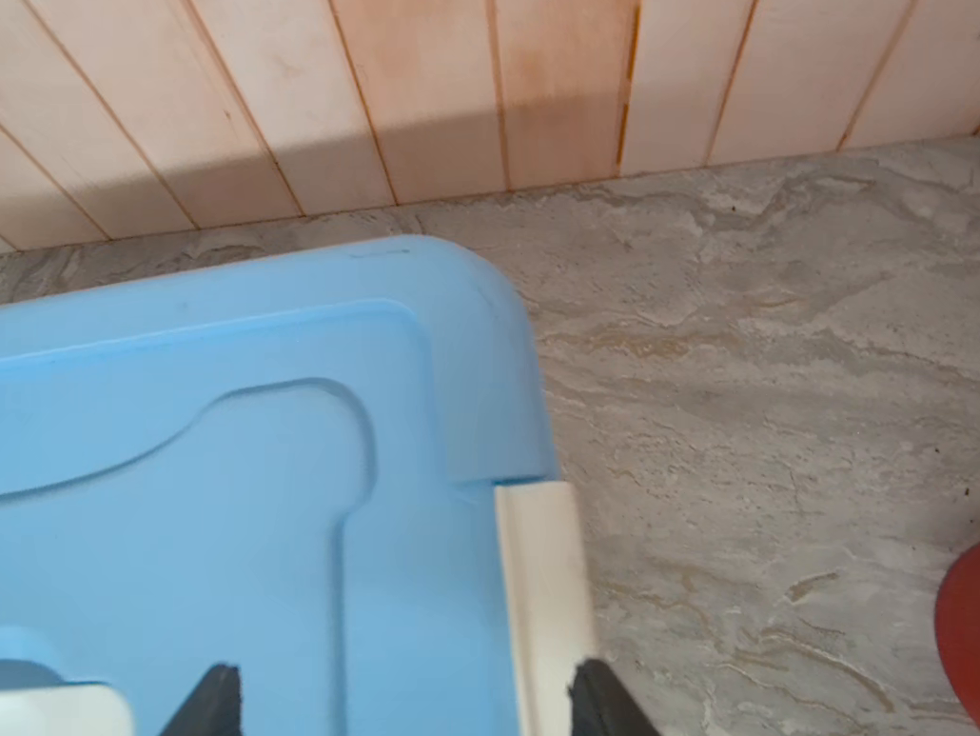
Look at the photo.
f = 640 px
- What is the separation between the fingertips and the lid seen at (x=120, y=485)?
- ~11.7 cm.
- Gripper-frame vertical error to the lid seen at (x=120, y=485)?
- 3.0 cm down.
